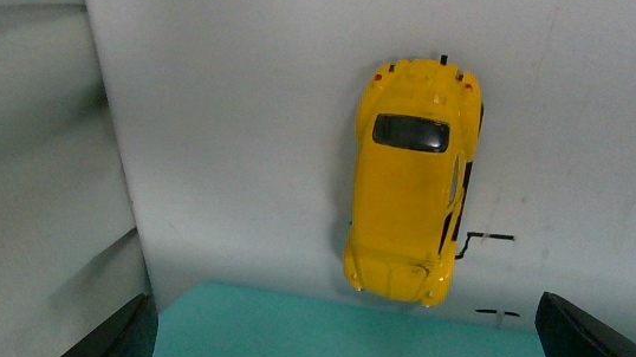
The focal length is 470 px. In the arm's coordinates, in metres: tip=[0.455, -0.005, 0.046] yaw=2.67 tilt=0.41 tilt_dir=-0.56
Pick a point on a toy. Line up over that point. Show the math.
Toy: at (421, 109)
Where the gripper would land: (410, 164)
Gap right in the image ≈ -0.001 m
Gap up in the image ≈ 0.017 m
Image right, in the arm's axes = (cos(yaw), sin(yaw)) = (cos(2.67), sin(2.67)) = (-0.891, 0.454)
Image up, in the arm's axes = (-sin(yaw), cos(yaw)) = (-0.454, -0.891)
Move = gap right * image right + gap up * image up = -0.001 * (-0.891, 0.454) + 0.017 * (-0.454, -0.891) = (-0.007, -0.016) m
New position = tip + move = (0.455, -0.005) + (-0.007, -0.016) = (0.448, -0.021) m
Distance to move = sqrt((-0.007)^2 + (-0.016)^2) = 0.017 m
Lined up already (within 0.02 m)? 0.017 < 0.02, so yes
